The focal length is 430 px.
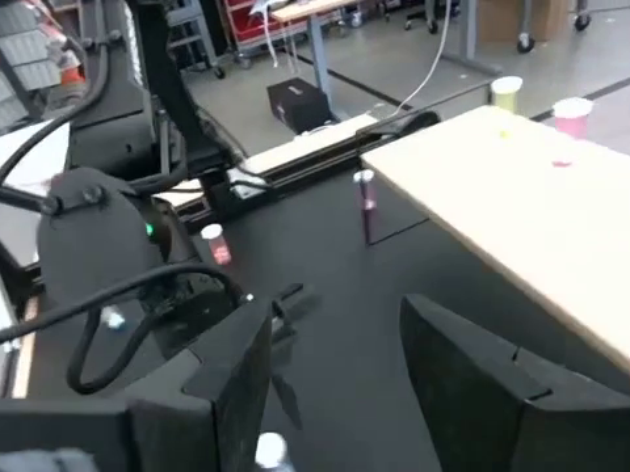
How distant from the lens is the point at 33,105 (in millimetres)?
2228

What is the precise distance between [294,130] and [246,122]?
465mm

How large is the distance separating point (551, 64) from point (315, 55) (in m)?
1.688

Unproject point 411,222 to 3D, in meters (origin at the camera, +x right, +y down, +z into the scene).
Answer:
(0.143, -0.021, 0.641)

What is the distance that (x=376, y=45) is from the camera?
4.025m

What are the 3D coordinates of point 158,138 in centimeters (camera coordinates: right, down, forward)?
(-11.1, -6.9, 29.4)

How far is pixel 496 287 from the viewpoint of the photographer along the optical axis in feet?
1.711

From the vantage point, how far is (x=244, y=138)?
294.5cm

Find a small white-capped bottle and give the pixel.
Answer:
(271, 452)

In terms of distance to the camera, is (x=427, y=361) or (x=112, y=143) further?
(x=112, y=143)

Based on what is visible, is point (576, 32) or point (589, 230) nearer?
point (589, 230)

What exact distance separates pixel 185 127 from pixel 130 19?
280 mm

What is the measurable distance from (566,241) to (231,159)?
525mm

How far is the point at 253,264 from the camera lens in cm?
62.8

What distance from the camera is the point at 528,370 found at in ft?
0.219

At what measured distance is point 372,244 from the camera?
24.32 inches

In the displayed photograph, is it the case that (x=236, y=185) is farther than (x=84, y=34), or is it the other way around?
(x=236, y=185)

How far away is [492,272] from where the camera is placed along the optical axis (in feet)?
1.776
